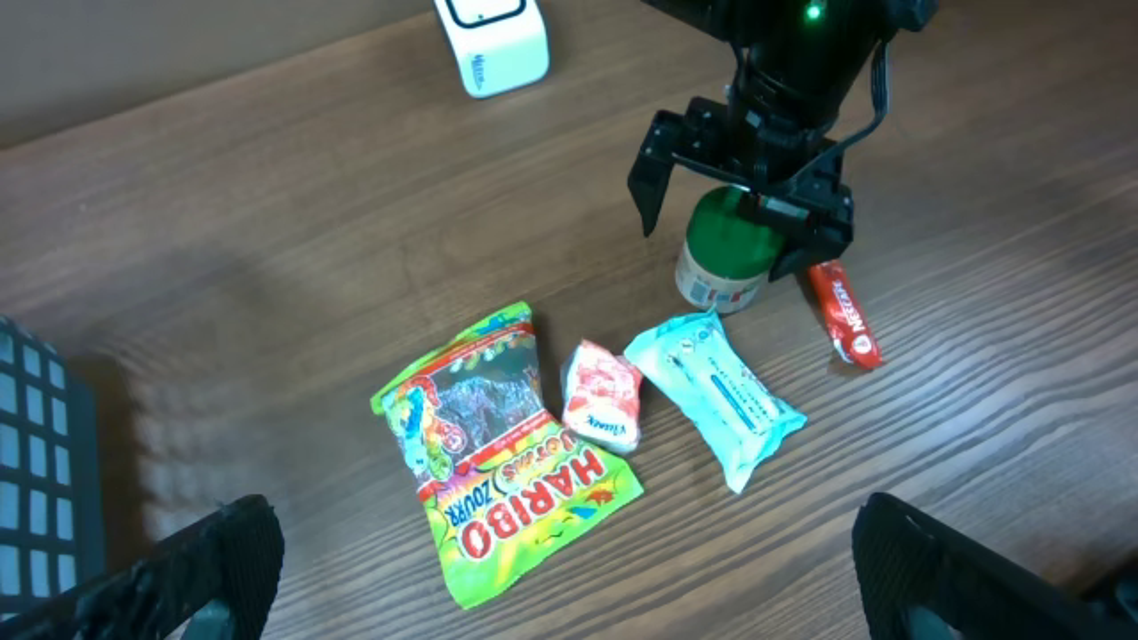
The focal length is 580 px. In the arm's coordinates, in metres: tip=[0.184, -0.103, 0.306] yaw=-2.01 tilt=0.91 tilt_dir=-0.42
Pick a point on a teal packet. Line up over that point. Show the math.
Teal packet: pixel (681, 354)
Spot straight below the gripper: (581, 584)
Error right in the picture ≈ 0.073 m
Error up in the picture ≈ 0.149 m
Picture right, in the arm's axes = (cos(yaw), sin(yaw)) = (cos(-2.01), sin(-2.01)) = (-0.425, -0.905)
Picture up, in the arm's axes = (-sin(yaw), cos(yaw)) = (0.905, -0.425)
Move = error right × picture right + error up × picture up = 0.073 × (-0.425, -0.905) + 0.149 × (0.905, -0.425) = (0.104, -0.129) m
Goal = tip + move = (0.184, -0.103) + (0.104, -0.129) = (0.288, -0.232) m
Length of the move = √(0.104² + (-0.129)²) = 0.166 m
Already lined up (within 0.02 m)? 0.166 ≥ 0.02, so no
